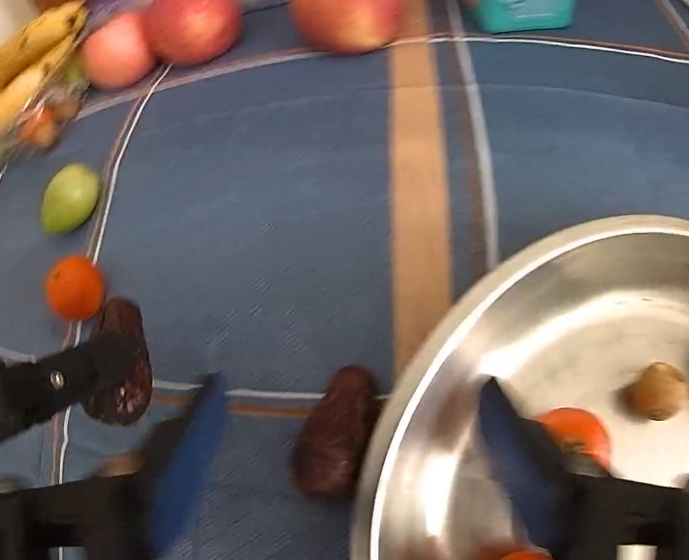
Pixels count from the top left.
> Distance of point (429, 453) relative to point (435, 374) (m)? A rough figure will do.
0.03 meters.
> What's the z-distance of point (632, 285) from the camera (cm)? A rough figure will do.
16 centimeters.
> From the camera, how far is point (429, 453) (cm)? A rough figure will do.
15 centimeters.
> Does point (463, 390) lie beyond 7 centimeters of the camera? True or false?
True.
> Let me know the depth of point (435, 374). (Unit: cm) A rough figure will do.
15 centimeters.
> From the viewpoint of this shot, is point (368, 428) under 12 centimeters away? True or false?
False.
